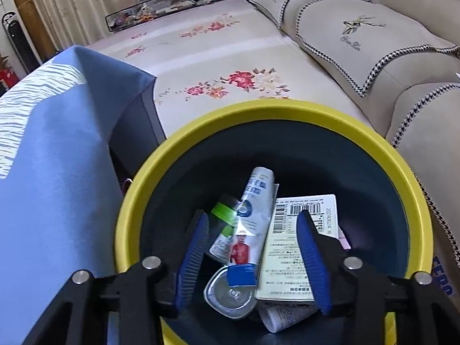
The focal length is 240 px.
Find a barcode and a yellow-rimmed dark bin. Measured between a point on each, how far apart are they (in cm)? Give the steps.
Barcode: pixel (281, 208), depth ≈ 23.7 cm
Yellow-rimmed dark bin: pixel (316, 149), depth ≈ 22.9 cm
Gap across the image ≈ 6.7 cm
Depth gap = 23.7 − 22.9 = 0.8 cm
Straight-line distance = √(gap across the image² + depth gap²) = √(6.7² + 0.8²) = 6.7 cm
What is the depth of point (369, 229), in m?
0.208
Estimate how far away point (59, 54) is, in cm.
22.0
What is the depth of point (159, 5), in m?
1.801
